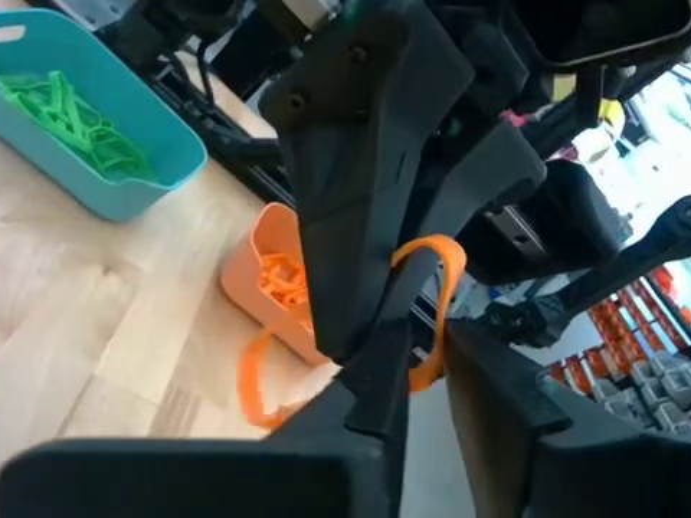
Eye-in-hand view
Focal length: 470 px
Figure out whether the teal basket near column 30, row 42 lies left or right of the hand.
It's left for the teal basket near column 30, row 42.
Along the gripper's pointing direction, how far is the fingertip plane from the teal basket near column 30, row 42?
0.282m or so.
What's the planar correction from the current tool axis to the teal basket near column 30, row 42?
The gripper should go 0.270m to the left and 0.093m up.
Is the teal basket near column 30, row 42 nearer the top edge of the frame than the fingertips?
Yes.
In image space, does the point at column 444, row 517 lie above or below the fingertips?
In the picture, the point at column 444, row 517 is below the fingertips.
